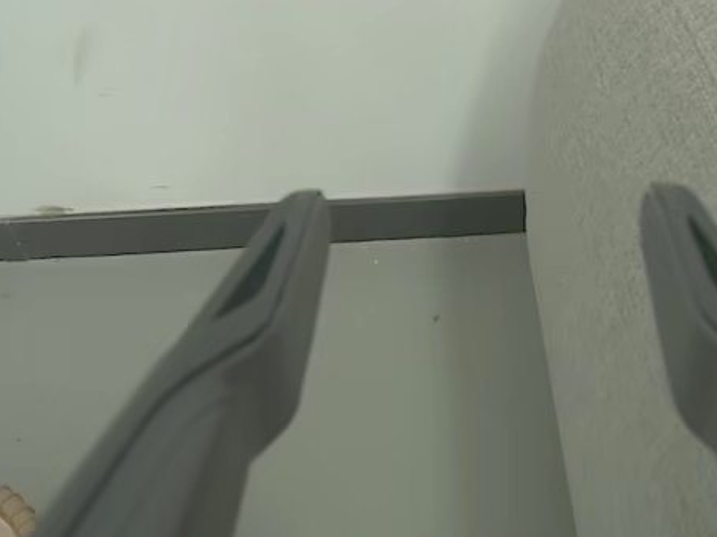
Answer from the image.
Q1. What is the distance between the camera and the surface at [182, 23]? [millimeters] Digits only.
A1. 480

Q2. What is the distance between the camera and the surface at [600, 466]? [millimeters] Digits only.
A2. 282

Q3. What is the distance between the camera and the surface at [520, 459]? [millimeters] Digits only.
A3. 513

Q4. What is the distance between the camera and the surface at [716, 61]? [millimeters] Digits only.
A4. 233

